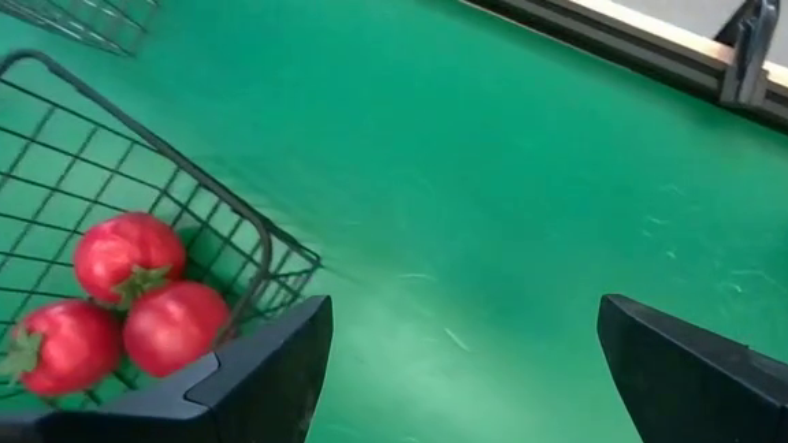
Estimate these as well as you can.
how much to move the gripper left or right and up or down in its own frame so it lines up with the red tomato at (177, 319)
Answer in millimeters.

left: 188 mm / down: 96 mm

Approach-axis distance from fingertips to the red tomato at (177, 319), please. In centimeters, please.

approximately 16.6 cm

